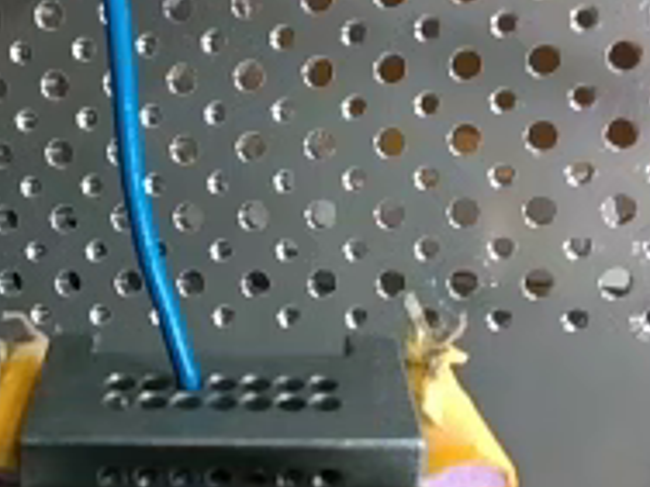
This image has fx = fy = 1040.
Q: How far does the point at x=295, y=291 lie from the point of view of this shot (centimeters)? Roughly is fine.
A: I'd estimate 33 centimeters.
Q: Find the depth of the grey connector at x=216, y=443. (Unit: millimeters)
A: Somewhere near 107 millimeters.
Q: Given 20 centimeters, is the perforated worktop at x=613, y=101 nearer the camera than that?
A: no
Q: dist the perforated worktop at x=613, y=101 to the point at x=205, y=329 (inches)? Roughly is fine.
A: roughly 5 inches
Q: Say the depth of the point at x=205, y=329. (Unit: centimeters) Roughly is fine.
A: Roughly 34 centimeters from the viewpoint.
